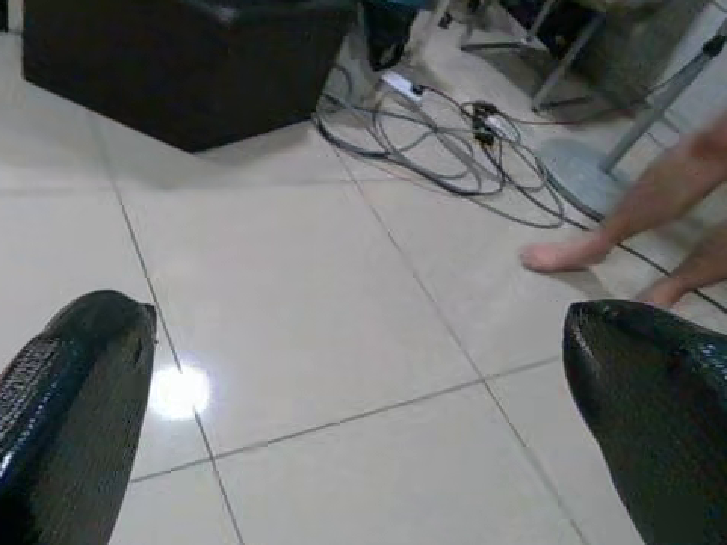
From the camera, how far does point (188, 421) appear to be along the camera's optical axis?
2.720ft

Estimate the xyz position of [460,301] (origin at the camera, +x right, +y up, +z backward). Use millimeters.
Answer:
(183, -55, -1192)

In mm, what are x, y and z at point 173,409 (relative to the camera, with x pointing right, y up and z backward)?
(-265, -191, -830)

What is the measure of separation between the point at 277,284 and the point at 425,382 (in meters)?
0.298

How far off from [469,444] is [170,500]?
475mm

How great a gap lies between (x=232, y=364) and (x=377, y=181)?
581 mm

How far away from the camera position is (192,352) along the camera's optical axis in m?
0.892

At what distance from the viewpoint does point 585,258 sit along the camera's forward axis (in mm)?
1348

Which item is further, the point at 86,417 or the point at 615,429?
the point at 615,429

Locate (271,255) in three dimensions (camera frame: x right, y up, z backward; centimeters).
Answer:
(-16.3, 2.9, -106.5)

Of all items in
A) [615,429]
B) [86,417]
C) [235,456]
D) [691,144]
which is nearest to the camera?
[86,417]

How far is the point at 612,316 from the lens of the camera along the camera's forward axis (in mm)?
93

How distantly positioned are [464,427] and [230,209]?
21.82 inches

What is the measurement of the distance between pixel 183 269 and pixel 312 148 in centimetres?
46.3

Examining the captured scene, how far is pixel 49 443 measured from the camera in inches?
2.39

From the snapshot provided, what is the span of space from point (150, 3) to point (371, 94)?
63.1cm

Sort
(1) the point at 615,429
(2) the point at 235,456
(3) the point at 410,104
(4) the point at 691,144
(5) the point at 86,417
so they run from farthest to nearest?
(3) the point at 410,104, (4) the point at 691,144, (2) the point at 235,456, (1) the point at 615,429, (5) the point at 86,417

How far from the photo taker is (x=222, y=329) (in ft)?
3.065

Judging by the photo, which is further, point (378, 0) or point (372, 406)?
point (378, 0)

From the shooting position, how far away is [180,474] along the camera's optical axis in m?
0.782

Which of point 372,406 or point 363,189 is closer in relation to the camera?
point 372,406

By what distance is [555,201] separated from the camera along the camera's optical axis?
1.572 m

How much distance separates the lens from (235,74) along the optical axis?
106.0cm
